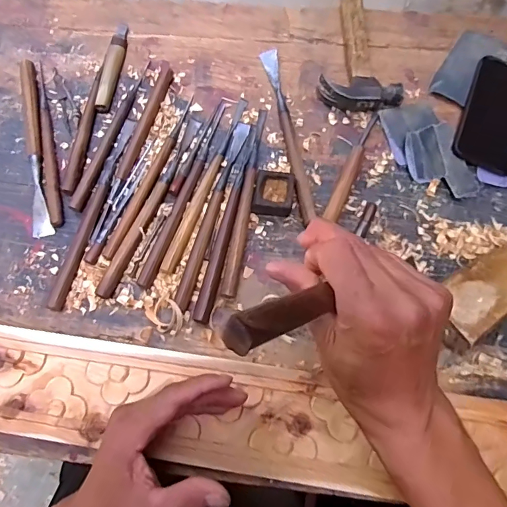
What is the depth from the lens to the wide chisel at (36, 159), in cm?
55.4
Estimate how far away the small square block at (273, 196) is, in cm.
50.4
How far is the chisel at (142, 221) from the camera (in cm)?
51.1
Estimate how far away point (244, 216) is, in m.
0.504
